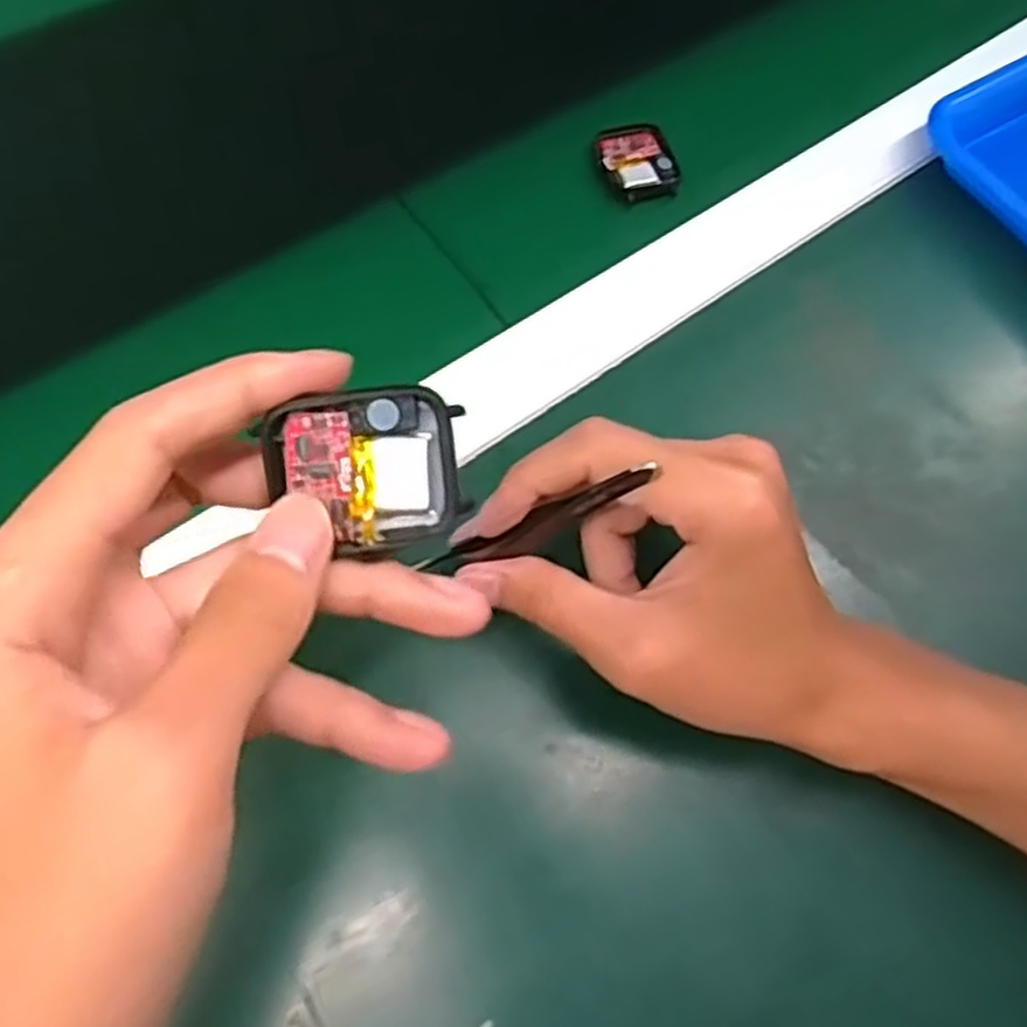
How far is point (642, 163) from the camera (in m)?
0.433
